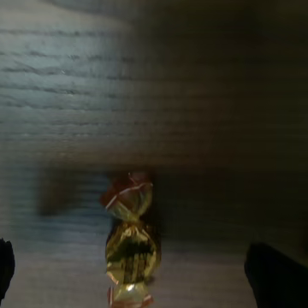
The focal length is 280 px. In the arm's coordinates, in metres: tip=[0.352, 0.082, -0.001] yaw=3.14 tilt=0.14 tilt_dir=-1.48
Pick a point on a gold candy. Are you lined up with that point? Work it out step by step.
Gold candy: at (132, 235)
Going straight down, the gripper lands at: (133, 242)
Gap right in the picture: about -0.001 m
Gap up in the picture: about 0.002 m
Picture right, in the arm's axes = (cos(yaw), sin(yaw)) = (cos(3.14), sin(3.14)) = (-1.000, 0.002)
Picture up, in the arm's axes = (-sin(yaw), cos(yaw)) = (-0.002, -1.000)
Move = gap right * picture right + gap up * picture up = -0.001 * (-1.000, 0.002) + 0.002 * (-0.002, -1.000) = (0.001, -0.002) m
New position = tip + move = (0.352, 0.082) + (0.001, -0.002) = (0.353, 0.080) m
Distance to move = sqrt(0.001^2 + (-0.002)^2) = 0.002 m
Lined up (within 0.02 m)? 0.002 < 0.02, so yes
